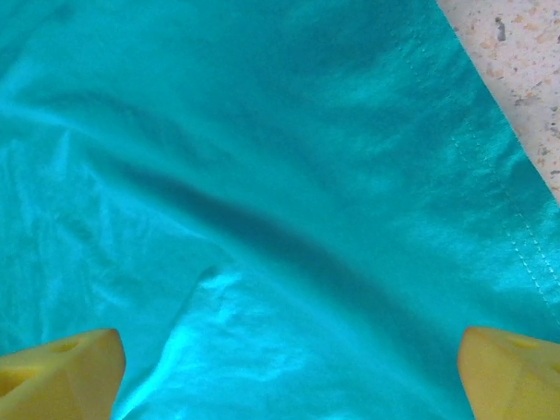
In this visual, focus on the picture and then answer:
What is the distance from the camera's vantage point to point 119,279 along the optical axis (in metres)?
0.256

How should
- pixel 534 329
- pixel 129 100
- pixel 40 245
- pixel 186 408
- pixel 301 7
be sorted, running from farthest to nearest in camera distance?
pixel 40 245
pixel 186 408
pixel 129 100
pixel 301 7
pixel 534 329

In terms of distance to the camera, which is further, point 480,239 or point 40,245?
point 40,245

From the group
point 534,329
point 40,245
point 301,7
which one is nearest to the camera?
point 534,329

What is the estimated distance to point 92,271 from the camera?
27.1cm

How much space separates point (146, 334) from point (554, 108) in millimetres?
258

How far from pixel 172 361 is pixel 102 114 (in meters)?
0.166

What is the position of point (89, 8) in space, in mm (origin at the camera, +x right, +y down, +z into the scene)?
(-115, -121, 217)

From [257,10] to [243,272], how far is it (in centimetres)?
12.8

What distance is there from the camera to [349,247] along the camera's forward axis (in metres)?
0.161

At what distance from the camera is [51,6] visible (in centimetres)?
23.6

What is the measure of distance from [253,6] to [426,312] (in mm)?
153

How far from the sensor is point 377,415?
17.0 cm

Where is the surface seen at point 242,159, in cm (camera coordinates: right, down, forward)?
(-1.9, -2.5, 18.0)

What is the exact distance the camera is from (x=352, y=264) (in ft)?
0.531

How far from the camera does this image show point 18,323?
36.1 centimetres

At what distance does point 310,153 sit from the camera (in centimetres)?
16.2

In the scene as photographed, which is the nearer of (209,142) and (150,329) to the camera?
(209,142)

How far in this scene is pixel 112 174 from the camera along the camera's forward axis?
231mm

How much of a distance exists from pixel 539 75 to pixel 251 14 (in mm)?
117

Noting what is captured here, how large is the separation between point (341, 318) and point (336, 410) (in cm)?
5.3

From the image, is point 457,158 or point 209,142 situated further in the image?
point 209,142

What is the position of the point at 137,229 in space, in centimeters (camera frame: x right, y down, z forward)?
(-9.2, 1.3, 23.4)
